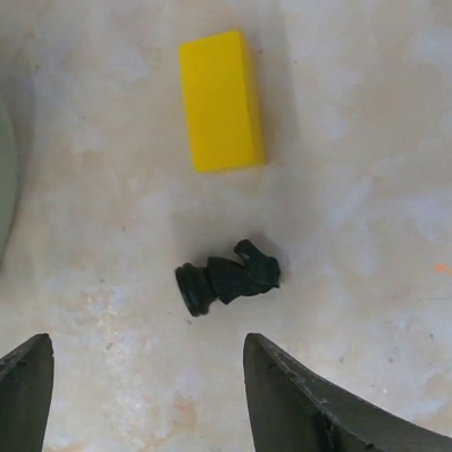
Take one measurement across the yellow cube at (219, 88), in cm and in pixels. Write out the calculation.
True size ≈ 5.0 cm
Opposite edges: (213, 35), (229, 168)
Apparent size = √((229 - 213)² + (168 - 35)²) = 134 px
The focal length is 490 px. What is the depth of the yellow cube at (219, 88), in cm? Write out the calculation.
Depth = focal length · true size / apparent size = 490 · 5.0 / 134 = 18.3 cm
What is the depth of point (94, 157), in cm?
23.7
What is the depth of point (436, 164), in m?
0.185
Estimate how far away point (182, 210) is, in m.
0.225
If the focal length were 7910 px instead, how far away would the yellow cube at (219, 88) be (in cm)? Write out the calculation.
Depth = focal length · true size / apparent size = 7910 · 5.0 / 134 = 295.1 cm
